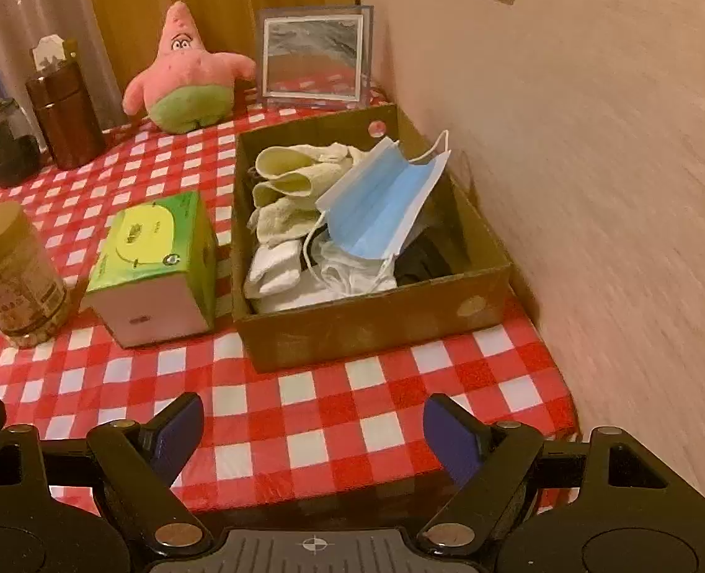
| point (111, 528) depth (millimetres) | 53 |
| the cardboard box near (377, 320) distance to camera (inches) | 13.6 |
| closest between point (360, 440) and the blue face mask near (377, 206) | point (360, 440) |
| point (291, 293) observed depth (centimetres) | 38.8 |
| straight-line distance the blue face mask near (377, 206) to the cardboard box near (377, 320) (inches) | 4.4 |
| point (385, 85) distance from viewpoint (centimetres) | 76.0 |
